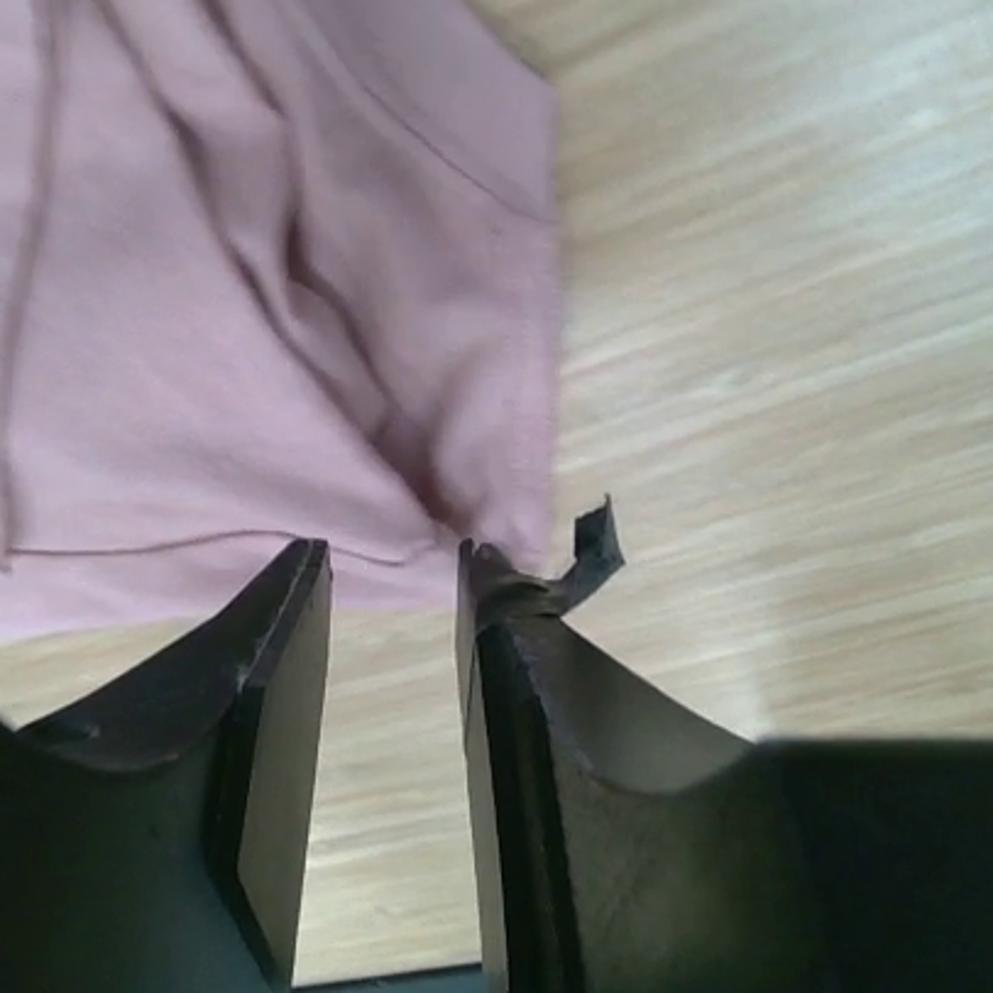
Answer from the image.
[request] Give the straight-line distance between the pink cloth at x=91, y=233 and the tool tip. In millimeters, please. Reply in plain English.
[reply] Distance from the claw tips to the pink cloth at x=91, y=233 is estimated at 108 millimeters.
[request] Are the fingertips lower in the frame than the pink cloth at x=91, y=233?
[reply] Yes.
